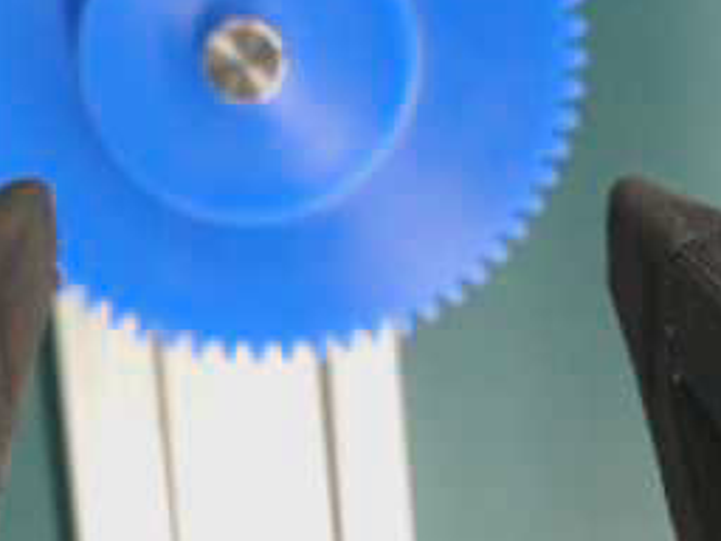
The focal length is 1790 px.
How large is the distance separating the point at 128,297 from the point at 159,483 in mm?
75

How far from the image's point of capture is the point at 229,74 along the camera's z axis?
263 millimetres

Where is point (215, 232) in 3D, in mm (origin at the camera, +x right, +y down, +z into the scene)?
(-23, -6, 283)

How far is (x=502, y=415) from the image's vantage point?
358 mm

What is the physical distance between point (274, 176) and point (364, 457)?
0.093 metres

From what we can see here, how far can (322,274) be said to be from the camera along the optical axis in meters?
0.284

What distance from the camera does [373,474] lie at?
0.350m

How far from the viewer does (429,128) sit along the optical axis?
27.5cm

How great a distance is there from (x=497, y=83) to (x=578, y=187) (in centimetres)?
7.8

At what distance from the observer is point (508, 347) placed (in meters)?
0.355

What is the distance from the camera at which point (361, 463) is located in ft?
1.146

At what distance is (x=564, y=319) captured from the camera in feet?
1.159

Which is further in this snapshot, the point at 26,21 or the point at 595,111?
the point at 595,111

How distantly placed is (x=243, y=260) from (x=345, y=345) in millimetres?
21

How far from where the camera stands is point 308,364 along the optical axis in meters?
0.342

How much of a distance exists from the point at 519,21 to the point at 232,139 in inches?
1.85

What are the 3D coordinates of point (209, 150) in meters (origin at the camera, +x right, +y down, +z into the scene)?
(-0.023, -0.018, 0.271)

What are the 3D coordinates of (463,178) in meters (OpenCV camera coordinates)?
(0.016, -0.014, 0.277)

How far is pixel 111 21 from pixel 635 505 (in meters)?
0.157
